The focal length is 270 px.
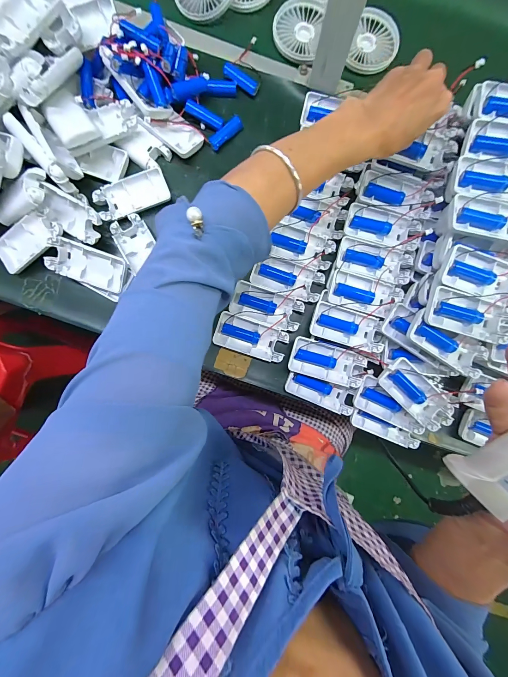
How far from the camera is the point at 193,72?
0.360 m

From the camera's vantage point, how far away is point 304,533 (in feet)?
0.766

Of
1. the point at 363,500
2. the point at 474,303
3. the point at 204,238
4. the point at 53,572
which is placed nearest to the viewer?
the point at 53,572

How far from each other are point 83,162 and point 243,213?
0.979ft

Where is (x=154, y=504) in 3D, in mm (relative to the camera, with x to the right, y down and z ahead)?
(-46, 77, 127)

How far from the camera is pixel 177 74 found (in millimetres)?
338

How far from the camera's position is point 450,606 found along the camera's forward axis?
0.242m

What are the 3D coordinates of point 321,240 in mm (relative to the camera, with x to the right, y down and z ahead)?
(91, -132, 372)

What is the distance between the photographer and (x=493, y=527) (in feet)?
0.663

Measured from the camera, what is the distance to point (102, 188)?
354mm

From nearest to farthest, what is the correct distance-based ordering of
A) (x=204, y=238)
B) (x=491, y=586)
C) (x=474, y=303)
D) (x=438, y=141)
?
(x=204, y=238)
(x=491, y=586)
(x=474, y=303)
(x=438, y=141)

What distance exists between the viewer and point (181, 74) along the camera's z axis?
34.2 centimetres

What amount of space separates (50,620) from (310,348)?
0.313m

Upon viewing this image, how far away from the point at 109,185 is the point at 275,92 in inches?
10.05

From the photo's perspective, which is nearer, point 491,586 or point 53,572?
point 53,572

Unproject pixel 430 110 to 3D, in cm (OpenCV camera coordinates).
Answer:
(17.1, -22.2, 26.7)

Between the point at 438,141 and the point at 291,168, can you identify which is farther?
the point at 438,141

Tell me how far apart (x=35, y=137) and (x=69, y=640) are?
0.434m

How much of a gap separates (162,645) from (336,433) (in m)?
0.497

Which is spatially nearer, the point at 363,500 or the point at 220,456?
the point at 220,456

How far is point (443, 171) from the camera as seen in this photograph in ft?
1.105

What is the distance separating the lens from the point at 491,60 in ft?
1.437

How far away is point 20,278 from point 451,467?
508 mm
